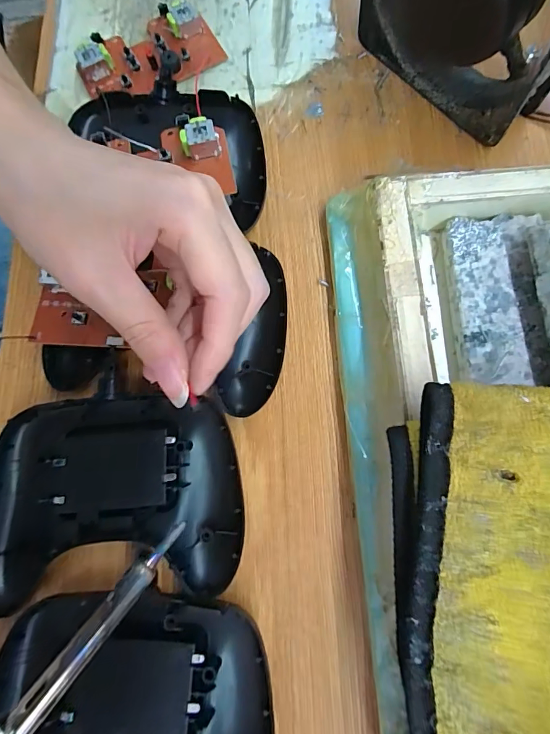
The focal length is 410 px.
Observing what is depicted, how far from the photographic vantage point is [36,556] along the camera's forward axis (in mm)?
232

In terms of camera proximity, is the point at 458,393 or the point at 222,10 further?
the point at 222,10

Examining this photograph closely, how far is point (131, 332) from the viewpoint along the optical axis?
0.160 metres

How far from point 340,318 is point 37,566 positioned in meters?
0.189

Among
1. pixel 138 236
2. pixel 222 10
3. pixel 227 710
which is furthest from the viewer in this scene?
pixel 222 10

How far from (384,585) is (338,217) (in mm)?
180

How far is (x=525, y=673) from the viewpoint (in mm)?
157

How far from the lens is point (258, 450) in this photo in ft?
0.748

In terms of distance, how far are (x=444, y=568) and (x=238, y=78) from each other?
0.951 ft

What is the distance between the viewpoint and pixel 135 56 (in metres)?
0.248

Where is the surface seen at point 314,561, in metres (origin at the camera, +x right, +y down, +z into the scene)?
(0.022, 0.089, 0.220)

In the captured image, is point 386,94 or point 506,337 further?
point 386,94

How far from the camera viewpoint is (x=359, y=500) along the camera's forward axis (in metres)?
0.211

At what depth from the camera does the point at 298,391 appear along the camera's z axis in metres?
0.228

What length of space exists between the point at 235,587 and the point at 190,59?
0.309 meters

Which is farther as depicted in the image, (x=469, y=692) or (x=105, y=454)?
(x=105, y=454)

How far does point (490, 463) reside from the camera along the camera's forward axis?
0.508 feet

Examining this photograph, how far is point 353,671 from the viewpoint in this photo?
21.5 cm

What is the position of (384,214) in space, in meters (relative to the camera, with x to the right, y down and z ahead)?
(0.055, -0.077, 0.189)

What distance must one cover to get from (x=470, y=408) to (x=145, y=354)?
12.3 cm

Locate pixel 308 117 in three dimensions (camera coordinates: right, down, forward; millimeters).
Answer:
(23, -163, 241)

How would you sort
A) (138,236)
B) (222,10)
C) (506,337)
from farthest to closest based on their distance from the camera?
(222,10)
(506,337)
(138,236)
